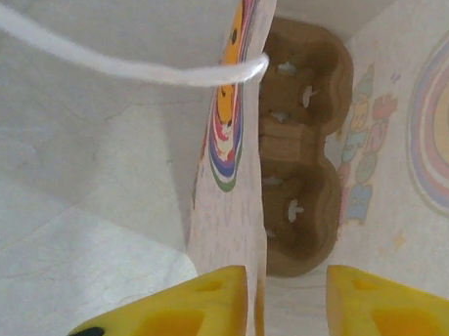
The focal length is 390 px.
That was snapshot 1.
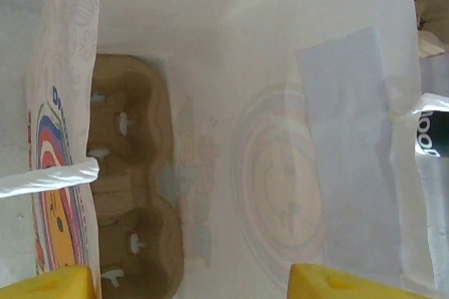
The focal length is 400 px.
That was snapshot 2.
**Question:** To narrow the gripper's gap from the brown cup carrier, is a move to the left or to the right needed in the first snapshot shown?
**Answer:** Right

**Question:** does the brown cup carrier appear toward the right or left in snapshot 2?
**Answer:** Left

